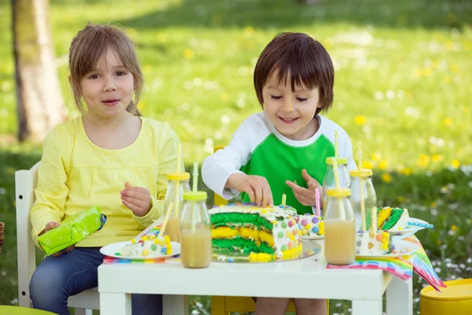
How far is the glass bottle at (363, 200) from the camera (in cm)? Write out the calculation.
Edges: (361, 169), (365, 231)
True size ≈ 20.0 cm
Size in pixels = sqrt((365 - 361)^2 + (231 - 169)^2) = 62 px
Focal length ≈ 1240 px
Distance = focal length * true size / size in pixels = 1240 * 20.0 / 62 = 400.0 cm
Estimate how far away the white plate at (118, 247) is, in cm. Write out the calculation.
Edges: (100, 250), (180, 251)
True size ≈ 25.0 cm
Size in pixels = sqrt((180 - 100)^2 + (251 - 250)^2) = 80 px
Distance = focal length * true size / size in pixels = 1240 * 25.0 / 80 = 387.5 cm
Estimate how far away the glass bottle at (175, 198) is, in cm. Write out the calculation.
Edges: (181, 172), (173, 241)
True size ≈ 22.6 cm
Size in pixels = sqrt((181 - 173)^2 + (241 - 172)^2) = 69 px
Distance = focal length * true size / size in pixels = 1240 * 22.6 / 69 = 406.1 cm
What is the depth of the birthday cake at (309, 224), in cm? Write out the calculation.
Edges: (299, 225), (323, 225)
True size ≈ 8.5 cm
Size in pixels = 323 - 299 = 24 px
Distance = focal length * true size / size in pixels = 1240 * 8.5 / 24 = 439.2 cm
